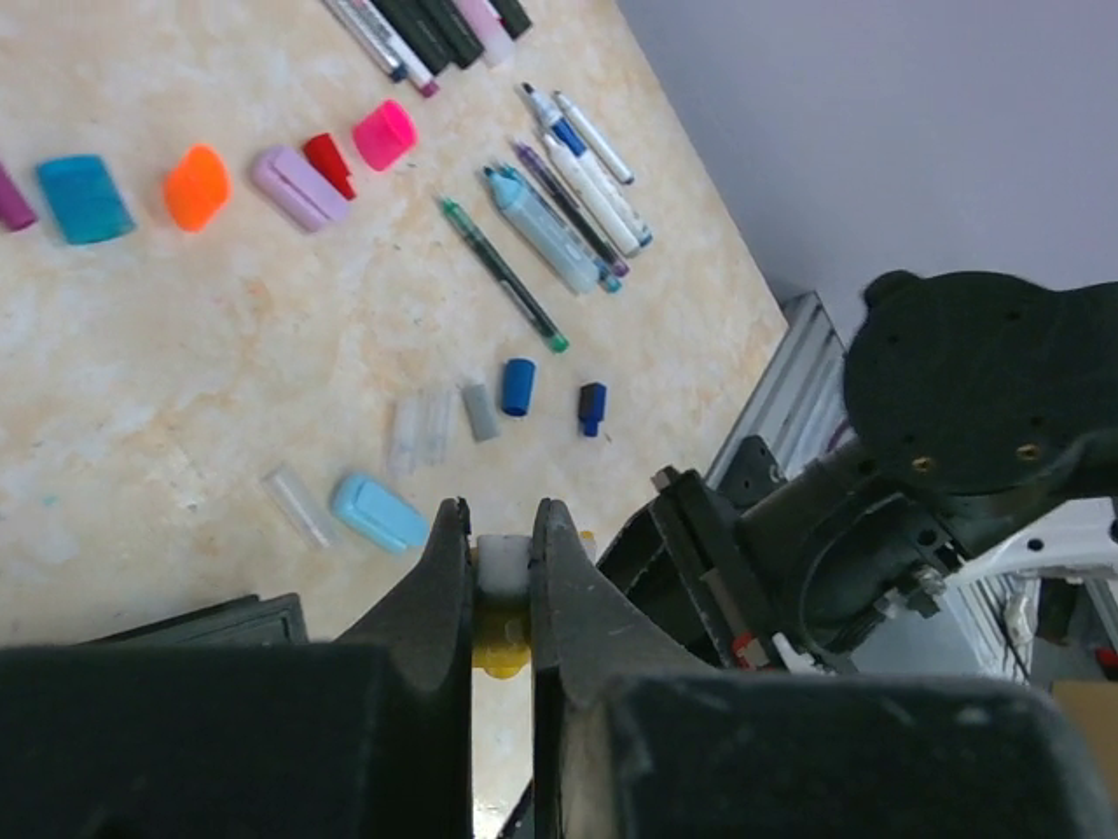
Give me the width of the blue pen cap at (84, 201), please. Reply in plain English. I'd say 2.5 centimeters.
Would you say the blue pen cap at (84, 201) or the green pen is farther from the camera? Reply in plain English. The green pen is further.
